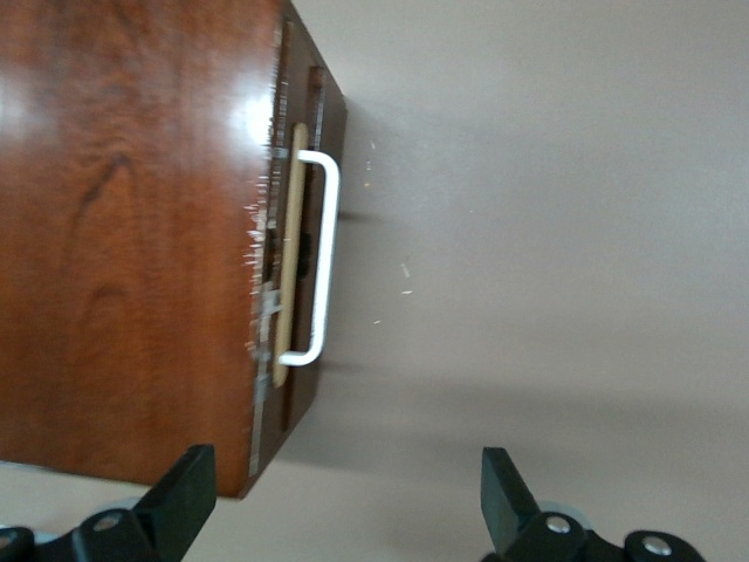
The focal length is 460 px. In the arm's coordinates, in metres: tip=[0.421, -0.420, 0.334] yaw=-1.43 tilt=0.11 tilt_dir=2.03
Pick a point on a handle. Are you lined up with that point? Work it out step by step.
Handle: at (322, 258)
Going straight down, the gripper lands at: (400, 304)
Error right in the picture ≈ -0.050 m
Error up in the picture ≈ 0.062 m
Picture right, in the arm's axes = (cos(yaw), sin(yaw)) = (cos(-1.43), sin(-1.43)) = (0.140, -0.990)
Picture up, in the arm's axes = (-sin(yaw), cos(yaw)) = (0.990, 0.140)
Move = error right × picture right + error up × picture up = -0.050 × (0.140, -0.990) + 0.062 × (0.990, 0.140) = (0.054, 0.058) m
Goal = tip + move = (0.421, -0.420) + (0.054, 0.058) = (0.475, -0.362) m
Length of the move = √(0.054² + 0.058²) = 0.079 m
Lined up (within 0.02 m)? 0.079 ≥ 0.02, so no
